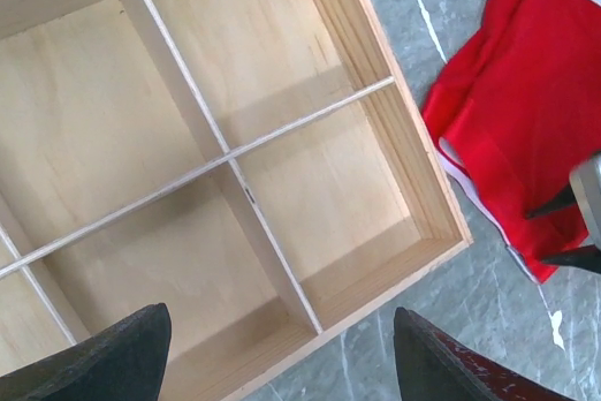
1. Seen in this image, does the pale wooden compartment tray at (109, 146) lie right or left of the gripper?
Left.
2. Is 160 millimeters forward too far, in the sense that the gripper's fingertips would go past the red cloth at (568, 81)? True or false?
False.
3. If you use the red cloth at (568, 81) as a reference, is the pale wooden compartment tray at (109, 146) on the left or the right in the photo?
Left.
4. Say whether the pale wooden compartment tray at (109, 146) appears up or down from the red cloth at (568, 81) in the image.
Down.
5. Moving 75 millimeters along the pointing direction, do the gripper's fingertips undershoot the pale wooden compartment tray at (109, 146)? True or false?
True.
